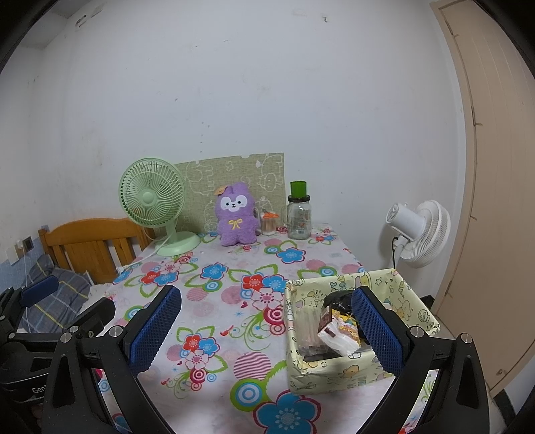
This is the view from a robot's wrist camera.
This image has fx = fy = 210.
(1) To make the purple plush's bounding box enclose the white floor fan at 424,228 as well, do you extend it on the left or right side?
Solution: Right
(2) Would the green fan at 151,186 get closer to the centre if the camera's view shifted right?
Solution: No
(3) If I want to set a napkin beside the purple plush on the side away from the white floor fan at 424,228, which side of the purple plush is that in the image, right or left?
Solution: Left
